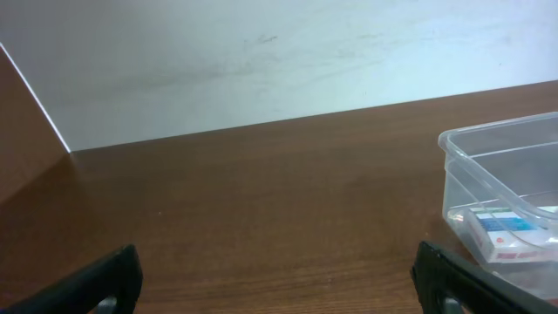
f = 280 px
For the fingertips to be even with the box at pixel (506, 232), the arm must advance 114 mm.
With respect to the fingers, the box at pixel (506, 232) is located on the right.
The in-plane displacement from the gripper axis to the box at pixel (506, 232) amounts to 192 mm right and 88 mm down.
